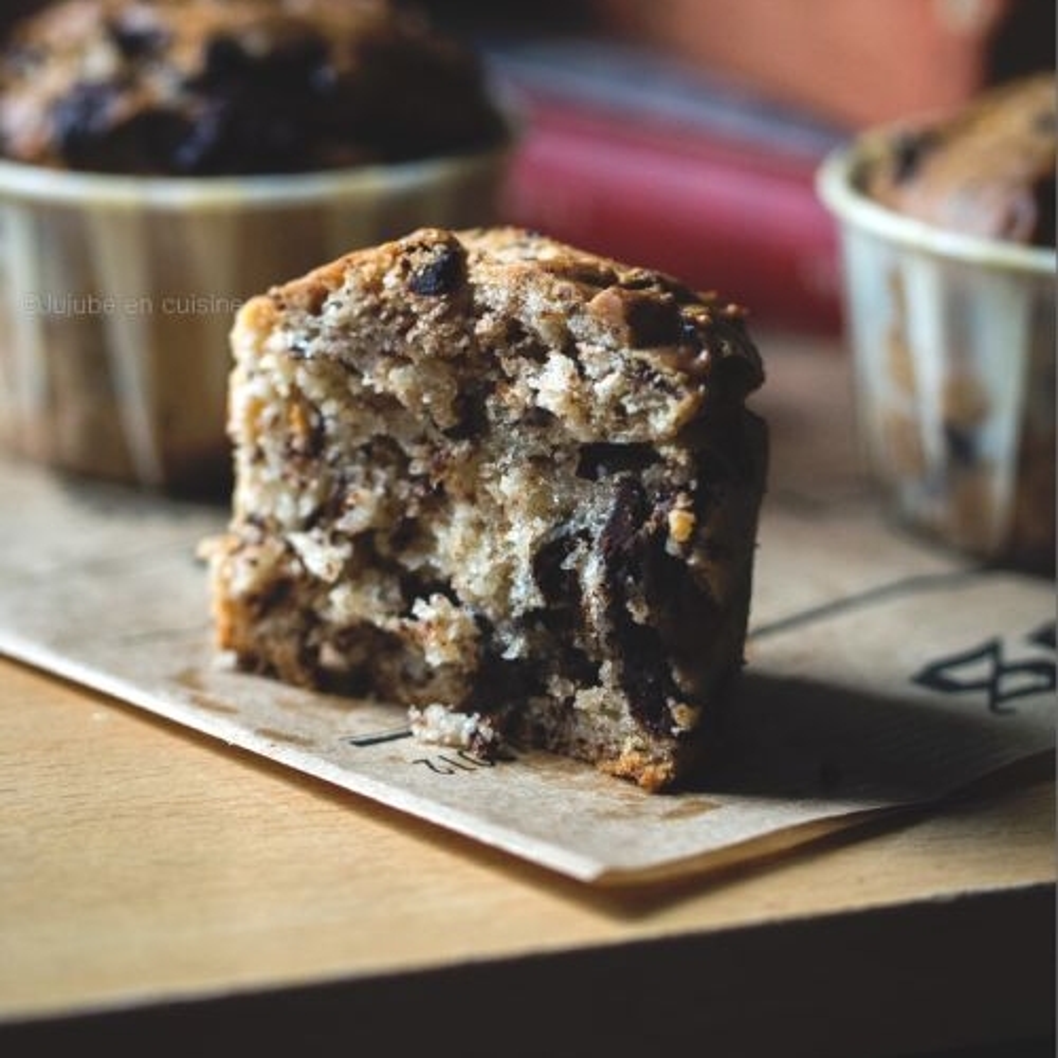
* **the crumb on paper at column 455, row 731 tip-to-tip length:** 1 cm
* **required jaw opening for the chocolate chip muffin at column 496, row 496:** 7 cm
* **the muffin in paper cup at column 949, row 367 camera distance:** 40 cm
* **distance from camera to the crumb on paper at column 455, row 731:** 34 cm
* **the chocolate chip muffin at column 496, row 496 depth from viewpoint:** 33 cm
